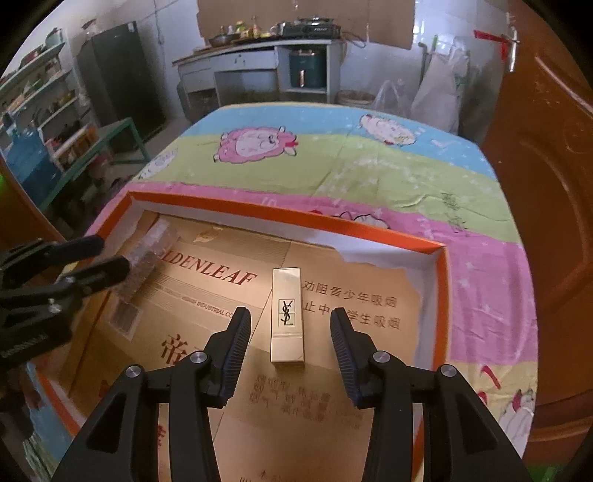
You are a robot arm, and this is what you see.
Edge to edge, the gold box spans 0.7 inches.
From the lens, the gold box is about 4.5 inches away.
